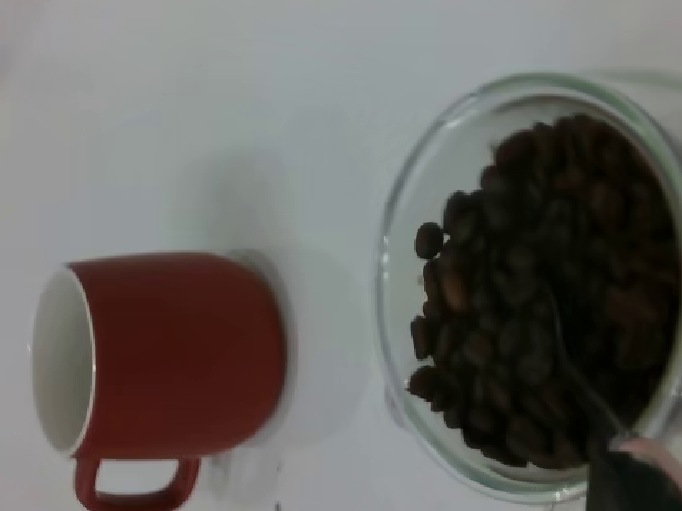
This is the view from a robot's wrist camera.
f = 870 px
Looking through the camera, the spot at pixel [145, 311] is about 348 mm away.
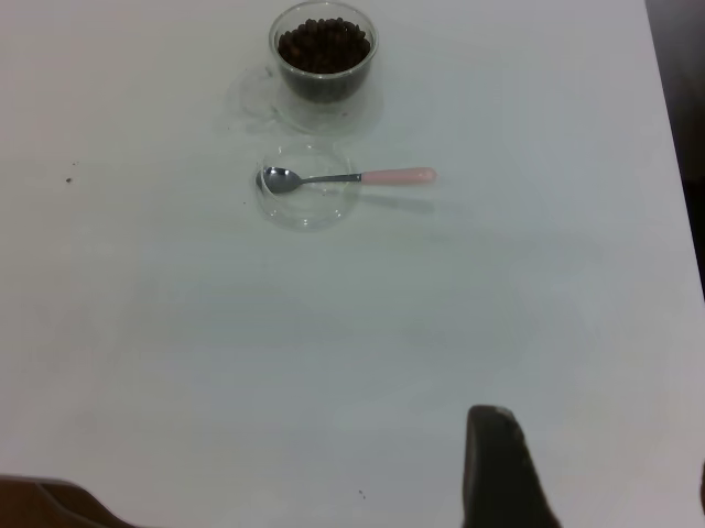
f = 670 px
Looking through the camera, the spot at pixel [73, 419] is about 467 mm away.
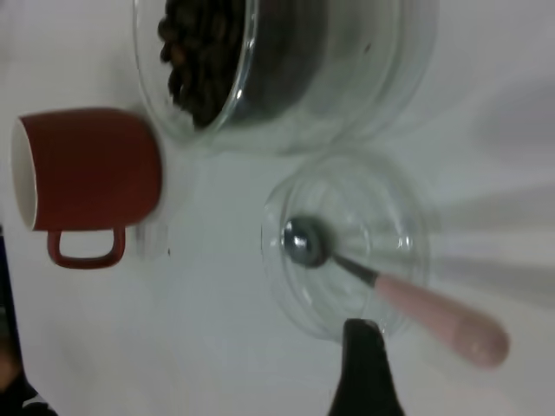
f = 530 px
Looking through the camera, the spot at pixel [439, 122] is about 202 mm away.
